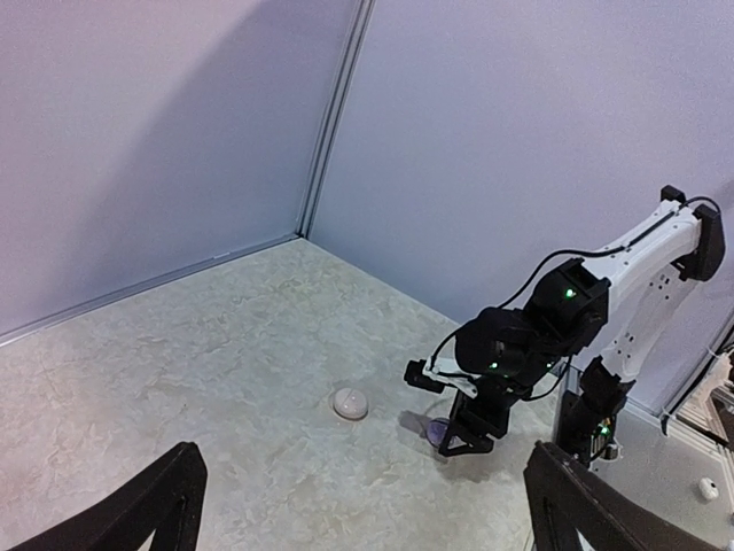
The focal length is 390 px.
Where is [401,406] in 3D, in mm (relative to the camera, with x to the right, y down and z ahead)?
(58, 204, 560)

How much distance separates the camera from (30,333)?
429mm

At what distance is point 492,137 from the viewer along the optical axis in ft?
2.434

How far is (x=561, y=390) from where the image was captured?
69.1 cm

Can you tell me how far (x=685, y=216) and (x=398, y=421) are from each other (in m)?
0.477

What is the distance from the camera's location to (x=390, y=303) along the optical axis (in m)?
0.815

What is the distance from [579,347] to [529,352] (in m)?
0.059

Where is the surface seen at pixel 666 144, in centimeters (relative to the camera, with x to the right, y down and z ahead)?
(57.7, -24.0, 56.1)

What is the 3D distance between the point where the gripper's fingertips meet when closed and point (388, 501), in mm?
385

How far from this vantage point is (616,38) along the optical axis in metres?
0.551

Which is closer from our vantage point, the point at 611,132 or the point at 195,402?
the point at 195,402

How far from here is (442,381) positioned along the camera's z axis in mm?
465

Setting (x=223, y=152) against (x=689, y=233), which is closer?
(x=689, y=233)

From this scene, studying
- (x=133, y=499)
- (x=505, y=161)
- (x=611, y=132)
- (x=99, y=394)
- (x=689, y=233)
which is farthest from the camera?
(x=505, y=161)

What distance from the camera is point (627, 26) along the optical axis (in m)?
0.531

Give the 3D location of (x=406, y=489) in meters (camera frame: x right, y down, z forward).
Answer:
(0.053, 0.271, 0.430)

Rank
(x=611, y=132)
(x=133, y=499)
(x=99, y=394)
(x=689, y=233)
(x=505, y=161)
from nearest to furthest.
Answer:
(x=133, y=499) < (x=689, y=233) < (x=99, y=394) < (x=611, y=132) < (x=505, y=161)

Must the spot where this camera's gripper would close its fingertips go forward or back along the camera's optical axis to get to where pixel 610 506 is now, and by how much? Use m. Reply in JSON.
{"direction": "back", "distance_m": 0.034}

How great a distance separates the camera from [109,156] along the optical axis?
48.3 centimetres

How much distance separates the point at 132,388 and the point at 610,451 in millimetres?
773

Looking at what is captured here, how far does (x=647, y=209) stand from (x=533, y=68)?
35.6 cm

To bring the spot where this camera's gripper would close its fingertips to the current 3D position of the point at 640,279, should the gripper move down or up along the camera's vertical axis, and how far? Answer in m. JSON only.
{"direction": "up", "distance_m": 0.042}

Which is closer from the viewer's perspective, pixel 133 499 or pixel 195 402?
pixel 133 499

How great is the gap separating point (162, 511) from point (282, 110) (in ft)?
2.664

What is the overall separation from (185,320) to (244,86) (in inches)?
17.00

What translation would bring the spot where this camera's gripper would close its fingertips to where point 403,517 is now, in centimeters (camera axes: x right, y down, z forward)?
(4.6, 23.4, 29.8)

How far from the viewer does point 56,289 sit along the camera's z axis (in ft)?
1.587
